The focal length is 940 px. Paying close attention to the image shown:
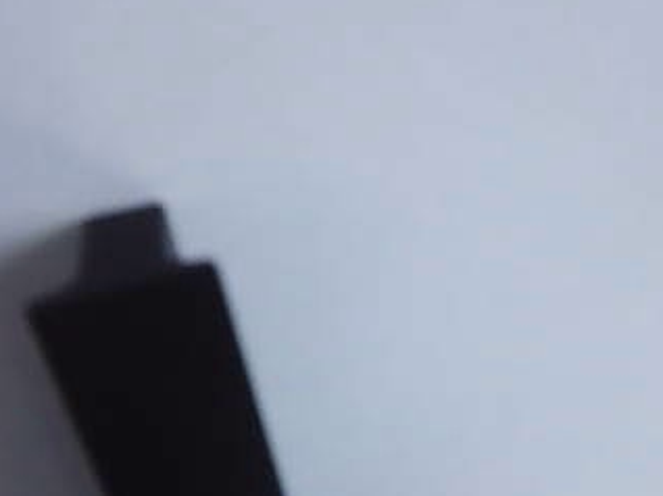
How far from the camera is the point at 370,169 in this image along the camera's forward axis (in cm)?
8.9

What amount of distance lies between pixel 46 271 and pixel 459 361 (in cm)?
4.2

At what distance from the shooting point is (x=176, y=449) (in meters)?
0.08

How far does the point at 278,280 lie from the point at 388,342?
1.4 cm

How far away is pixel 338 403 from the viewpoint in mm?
99

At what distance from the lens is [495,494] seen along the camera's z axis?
0.11 m

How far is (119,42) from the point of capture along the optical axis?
0.08 meters

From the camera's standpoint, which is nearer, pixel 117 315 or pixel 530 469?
pixel 117 315

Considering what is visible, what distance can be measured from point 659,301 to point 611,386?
1.2cm

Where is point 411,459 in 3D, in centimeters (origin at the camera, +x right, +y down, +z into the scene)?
(0.9, 2.4, 10.5)

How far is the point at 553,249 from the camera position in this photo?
0.10 meters

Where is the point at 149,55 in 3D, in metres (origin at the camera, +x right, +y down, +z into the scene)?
(-0.015, -0.016, 0.080)

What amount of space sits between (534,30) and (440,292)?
0.03 meters

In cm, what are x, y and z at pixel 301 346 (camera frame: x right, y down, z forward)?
(-0.3, 1.0, 9.5)

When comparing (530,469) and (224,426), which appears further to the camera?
(530,469)

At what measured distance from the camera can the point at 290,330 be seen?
94 mm

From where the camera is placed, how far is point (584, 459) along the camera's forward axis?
0.11 m

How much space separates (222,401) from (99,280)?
13mm

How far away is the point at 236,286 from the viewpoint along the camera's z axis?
0.299ft

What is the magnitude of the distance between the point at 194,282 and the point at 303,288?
2.2cm

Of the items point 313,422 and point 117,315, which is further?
point 313,422
